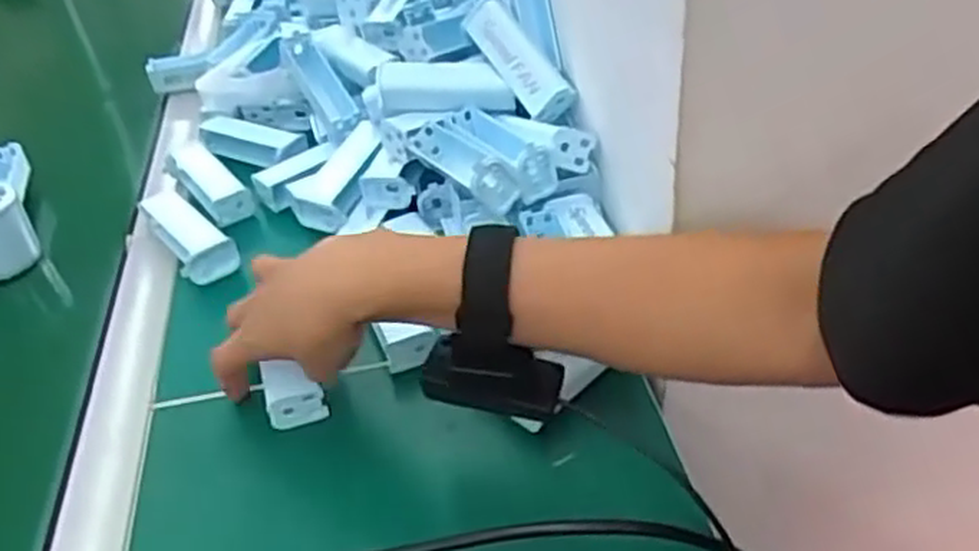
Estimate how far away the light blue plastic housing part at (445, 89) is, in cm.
62.3
